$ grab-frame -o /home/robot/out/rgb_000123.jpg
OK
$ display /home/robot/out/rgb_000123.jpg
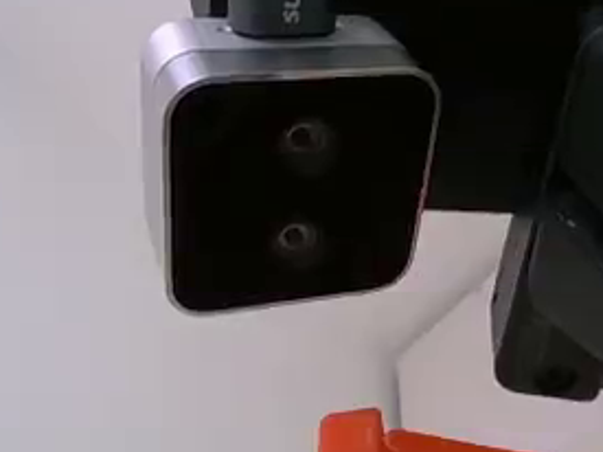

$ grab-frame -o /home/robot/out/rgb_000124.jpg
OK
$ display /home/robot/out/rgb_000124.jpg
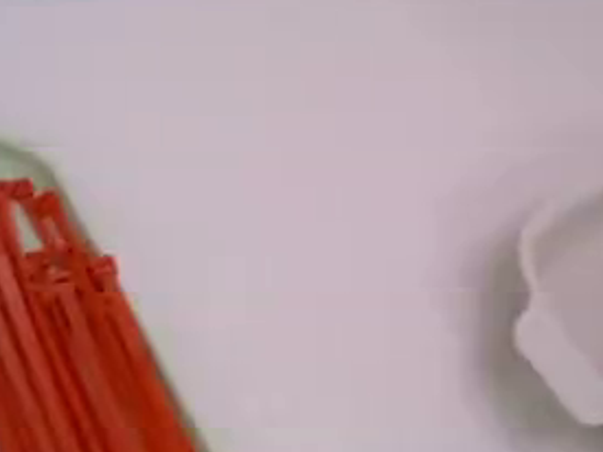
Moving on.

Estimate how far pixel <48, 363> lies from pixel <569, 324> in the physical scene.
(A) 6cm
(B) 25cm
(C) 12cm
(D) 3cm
(B) 25cm
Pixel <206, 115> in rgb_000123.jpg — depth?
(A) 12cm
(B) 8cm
(A) 12cm
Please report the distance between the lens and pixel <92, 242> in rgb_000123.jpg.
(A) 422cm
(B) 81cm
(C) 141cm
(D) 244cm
(B) 81cm
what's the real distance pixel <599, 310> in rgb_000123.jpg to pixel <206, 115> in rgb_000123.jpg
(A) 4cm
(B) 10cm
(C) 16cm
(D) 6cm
(D) 6cm
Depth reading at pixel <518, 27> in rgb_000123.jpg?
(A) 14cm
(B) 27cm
(A) 14cm
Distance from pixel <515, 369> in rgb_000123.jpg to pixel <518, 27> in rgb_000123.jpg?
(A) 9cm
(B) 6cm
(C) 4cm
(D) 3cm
(B) 6cm
